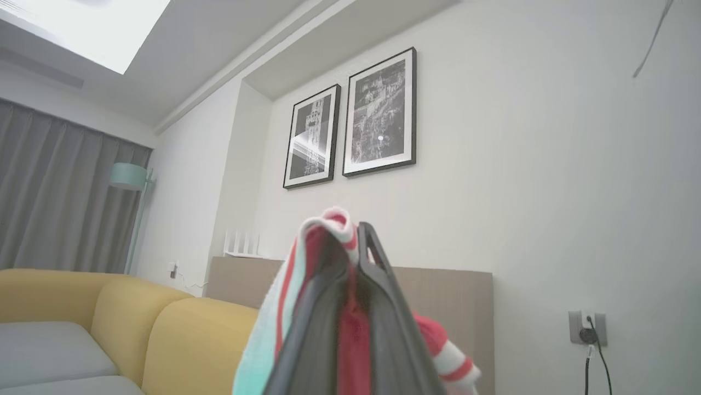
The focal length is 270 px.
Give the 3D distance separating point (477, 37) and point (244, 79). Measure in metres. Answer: Around 1.50 m
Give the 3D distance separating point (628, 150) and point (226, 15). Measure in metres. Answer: Around 2.08 m
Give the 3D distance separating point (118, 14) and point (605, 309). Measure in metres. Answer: Around 2.93 m
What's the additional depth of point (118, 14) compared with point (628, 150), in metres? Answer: Around 0.94 m
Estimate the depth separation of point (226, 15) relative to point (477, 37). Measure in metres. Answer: Around 0.49 m
